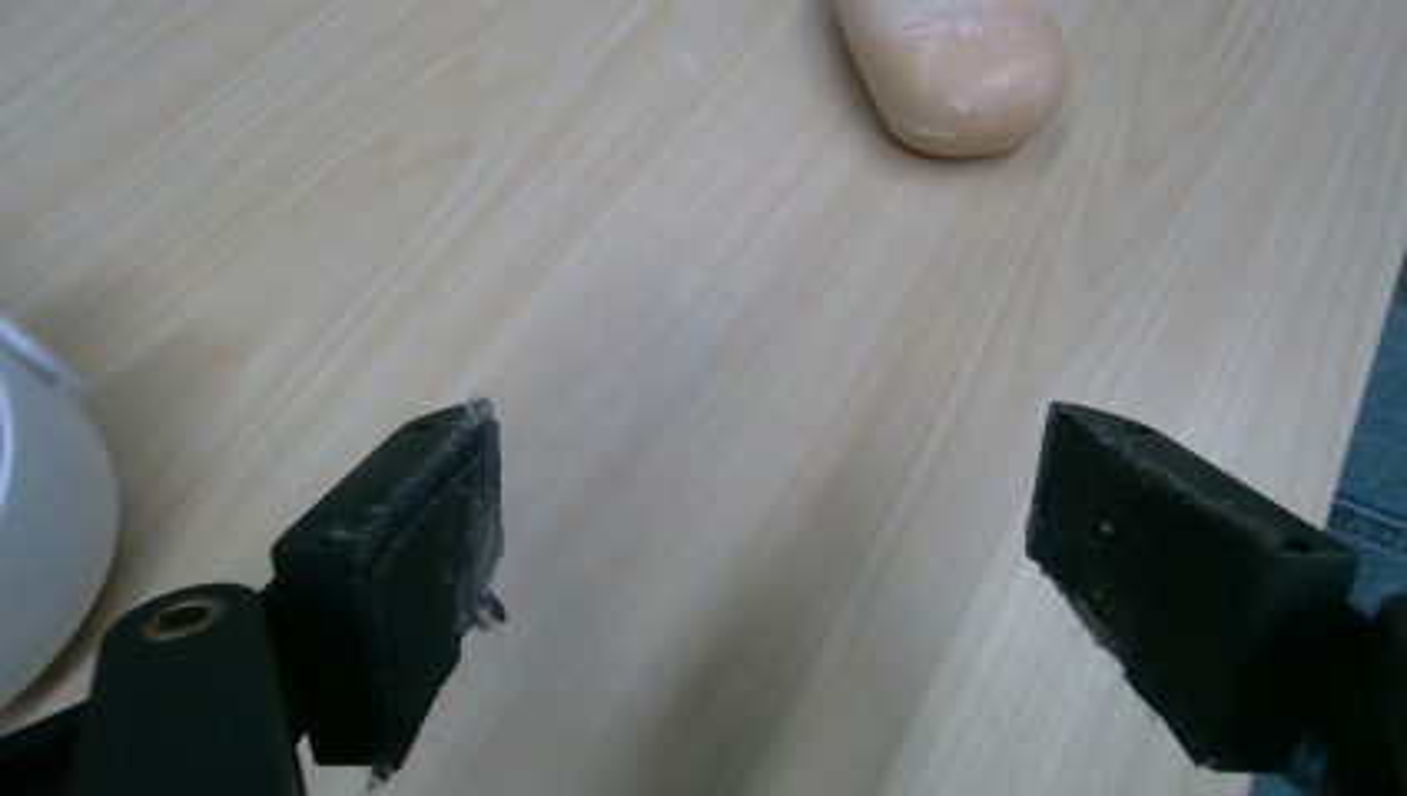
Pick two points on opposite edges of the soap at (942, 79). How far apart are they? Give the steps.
Actual size ≈ 5.4 cm
Edge pixels: (864, 79), (1066, 79)
Size in pixels = 1066 - 864 = 202 px
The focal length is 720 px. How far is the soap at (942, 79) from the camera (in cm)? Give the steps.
Distance from the camera = focal length × actual size / size in pixels = 720 × 5.4 / 202 = 19.2 cm
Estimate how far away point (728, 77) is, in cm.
22.1
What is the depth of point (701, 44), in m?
0.227
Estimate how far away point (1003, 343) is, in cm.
18.1
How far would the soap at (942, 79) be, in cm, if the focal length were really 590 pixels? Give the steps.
Distance from the camera = focal length × actual size / size in pixels = 590 × 5.4 / 202 = 15.8 cm
